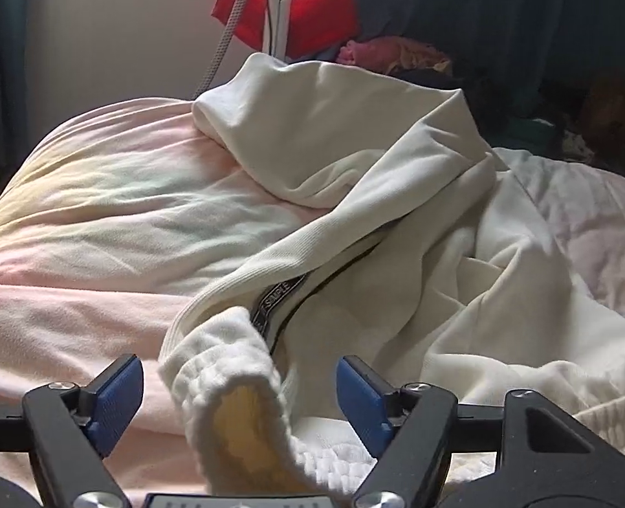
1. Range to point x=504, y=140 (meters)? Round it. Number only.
1.3
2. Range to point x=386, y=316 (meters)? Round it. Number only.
0.4
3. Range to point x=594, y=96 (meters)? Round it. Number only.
1.6
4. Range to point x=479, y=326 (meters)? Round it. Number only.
0.3
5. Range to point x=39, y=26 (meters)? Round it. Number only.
1.4
